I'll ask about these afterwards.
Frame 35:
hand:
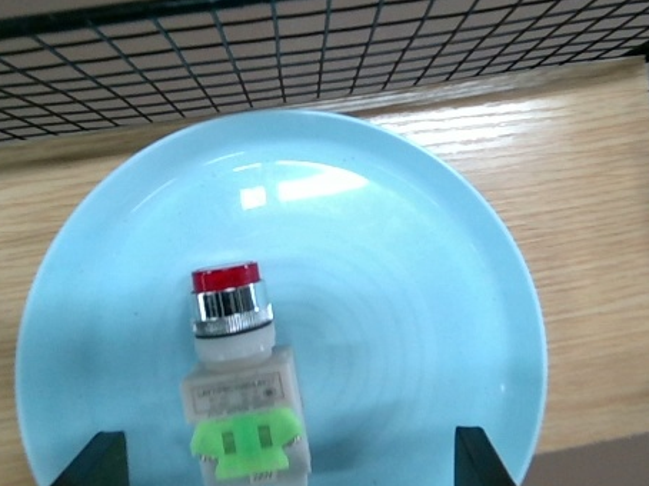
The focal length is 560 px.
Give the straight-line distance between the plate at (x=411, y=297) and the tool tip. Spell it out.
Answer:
Three inches.
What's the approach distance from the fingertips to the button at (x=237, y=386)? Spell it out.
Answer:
One inch.
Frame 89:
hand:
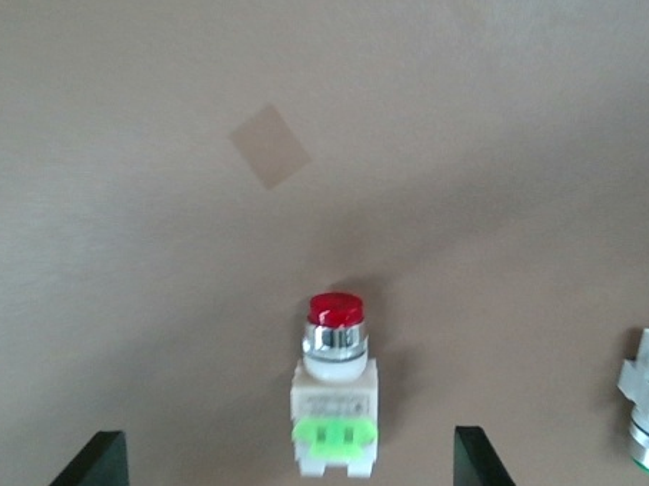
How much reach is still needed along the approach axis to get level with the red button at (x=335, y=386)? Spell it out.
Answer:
Three inches.
